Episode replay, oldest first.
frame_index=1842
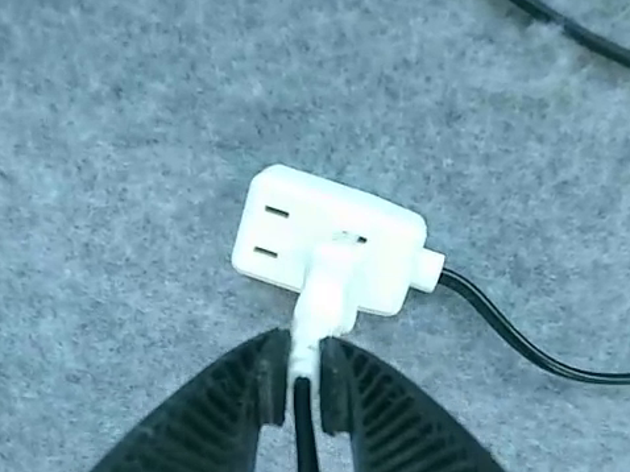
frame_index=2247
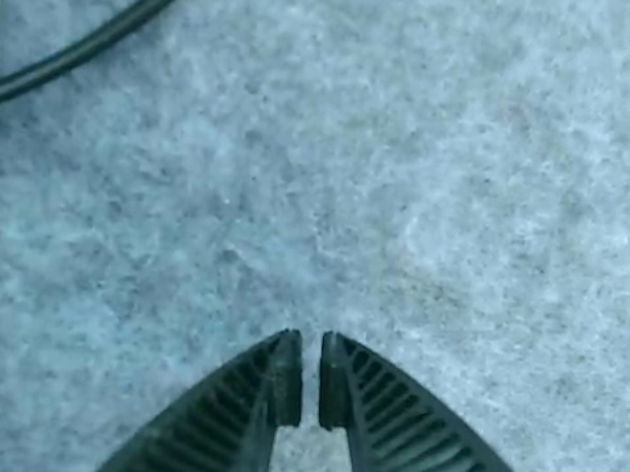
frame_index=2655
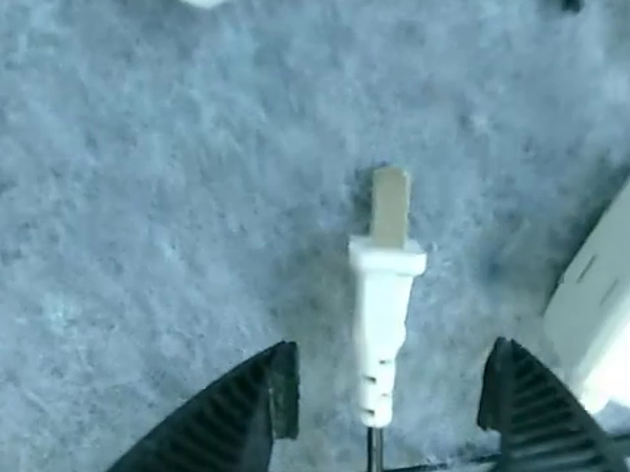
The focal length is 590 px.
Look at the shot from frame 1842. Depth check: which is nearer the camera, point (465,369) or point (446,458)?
point (446,458)
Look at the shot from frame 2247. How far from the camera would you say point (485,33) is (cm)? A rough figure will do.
around 14 cm
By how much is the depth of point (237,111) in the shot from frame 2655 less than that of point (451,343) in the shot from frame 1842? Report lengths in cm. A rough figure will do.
3 cm
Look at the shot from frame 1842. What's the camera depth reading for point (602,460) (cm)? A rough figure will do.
around 16 cm
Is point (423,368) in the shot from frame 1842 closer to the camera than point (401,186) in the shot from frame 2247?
nope
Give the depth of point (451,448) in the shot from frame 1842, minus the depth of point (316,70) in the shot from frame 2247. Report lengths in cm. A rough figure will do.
-4 cm
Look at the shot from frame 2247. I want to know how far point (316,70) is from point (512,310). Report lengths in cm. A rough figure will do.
around 7 cm
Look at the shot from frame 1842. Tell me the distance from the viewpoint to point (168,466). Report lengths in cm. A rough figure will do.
around 9 cm
